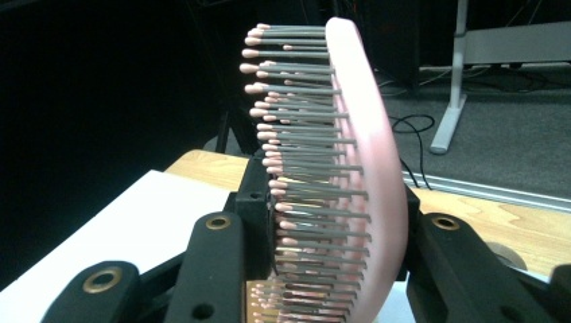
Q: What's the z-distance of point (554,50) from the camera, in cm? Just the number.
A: 118.1
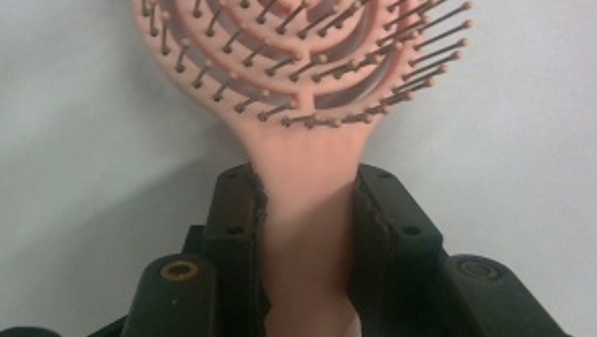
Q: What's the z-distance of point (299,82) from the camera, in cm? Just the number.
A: 8.4
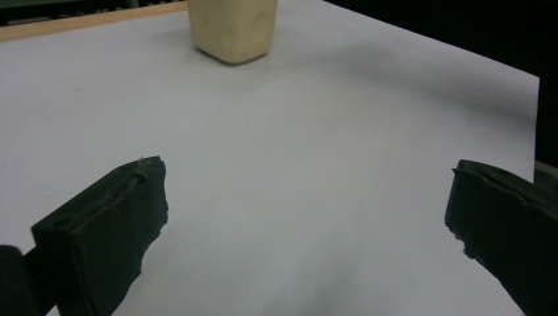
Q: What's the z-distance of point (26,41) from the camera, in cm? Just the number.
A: 31.1
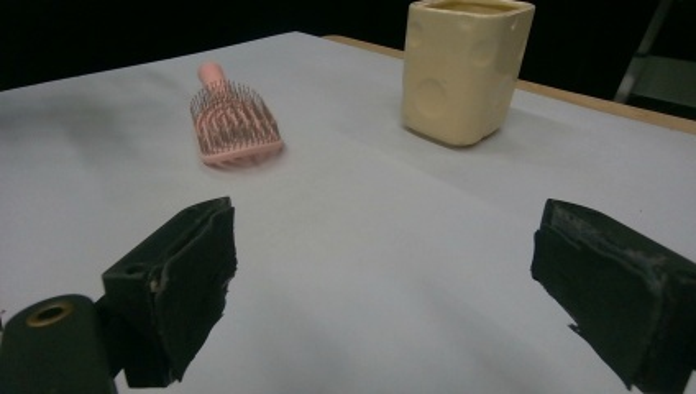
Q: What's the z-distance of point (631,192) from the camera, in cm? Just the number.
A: 26.1
